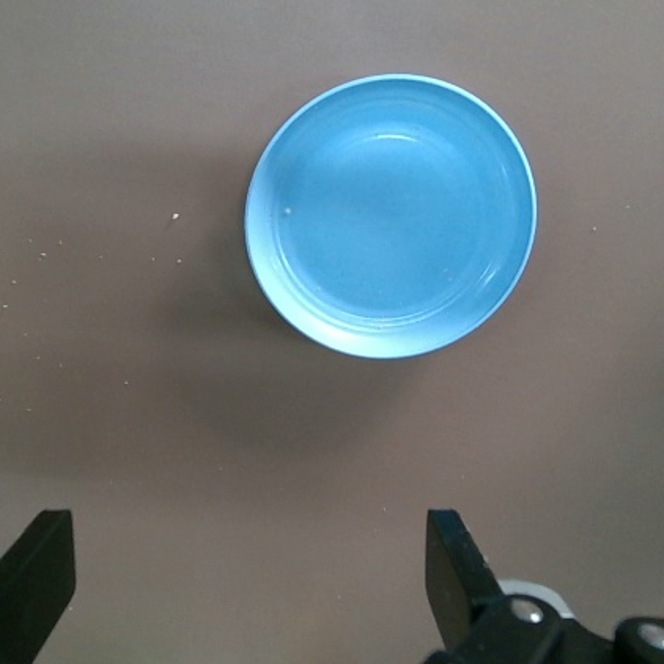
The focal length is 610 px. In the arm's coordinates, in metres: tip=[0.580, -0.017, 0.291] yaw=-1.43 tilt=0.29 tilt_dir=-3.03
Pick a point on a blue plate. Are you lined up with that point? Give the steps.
Blue plate: pixel (391, 203)
Where the gripper would land: (277, 230)
Gap right in the picture ≈ 0.080 m
Gap up in the picture ≈ 0.017 m
Picture right, in the arm's axes = (cos(yaw), sin(yaw)) = (cos(-1.43), sin(-1.43)) = (0.140, -0.990)
Picture up, in the arm's axes = (-sin(yaw), cos(yaw)) = (0.990, 0.140)
Move = gap right × picture right + gap up × picture up = 0.080 × (0.140, -0.990) + 0.017 × (0.990, 0.140) = (0.028, -0.077) m
Target = tip + move = (0.580, -0.017) + (0.028, -0.077) = (0.608, -0.094) m
Distance to move = √(0.028² + (-0.077)²) = 0.082 m
Lined up (within 0.02 m)? 0.082 ≥ 0.02, so no
